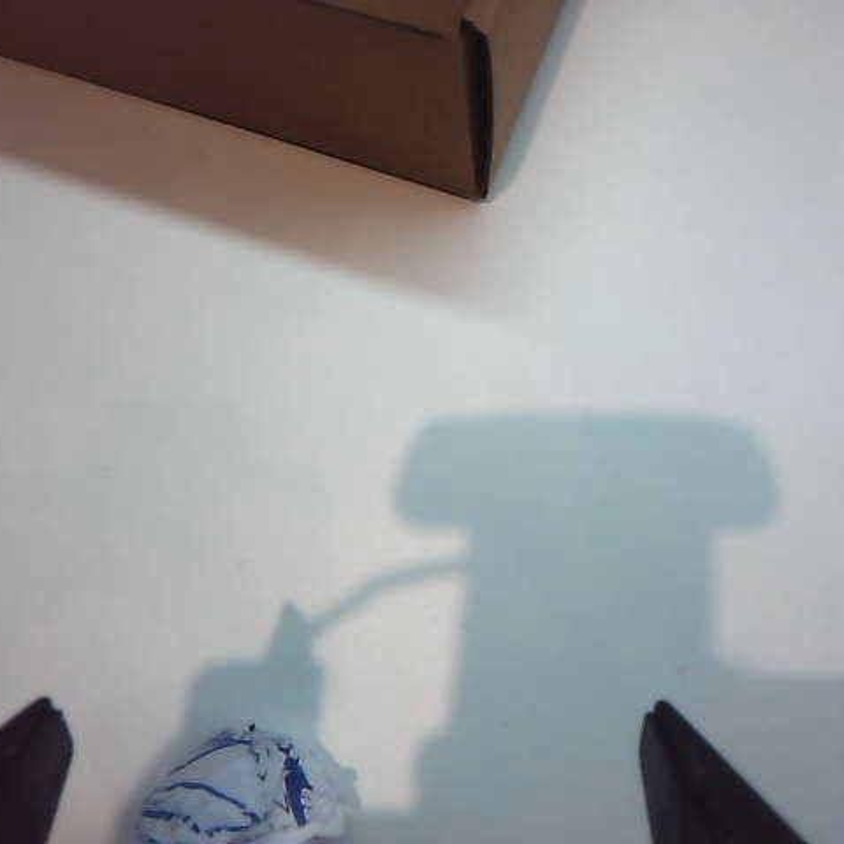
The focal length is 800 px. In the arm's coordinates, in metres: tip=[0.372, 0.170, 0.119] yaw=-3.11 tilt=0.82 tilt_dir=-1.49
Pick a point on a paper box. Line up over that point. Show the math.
Paper box: pixel (387, 90)
Spot straight below the gripper: (420, 688)
Offset right in the image: about -0.006 m
Offset up in the image: about 0.122 m
Image right, in the arm's axes = (cos(yaw), sin(yaw)) = (cos(-3.11), sin(-3.11)) = (-1.000, -0.032)
Image up, in the arm's axes = (-sin(yaw), cos(yaw)) = (0.032, -1.000)
Move = offset right * image right + offset up * image up = -0.006 * (-1.000, -0.032) + 0.122 * (0.032, -1.000) = (0.010, -0.122) m
Goal = tip + move = (0.372, 0.170) + (0.010, -0.122) = (0.382, 0.048) m
Length of the move = sqrt(0.010^2 + (-0.122)^2) = 0.122 m
Lined up before moving (within 0.02 m)? 0.122 >= 0.02, so no
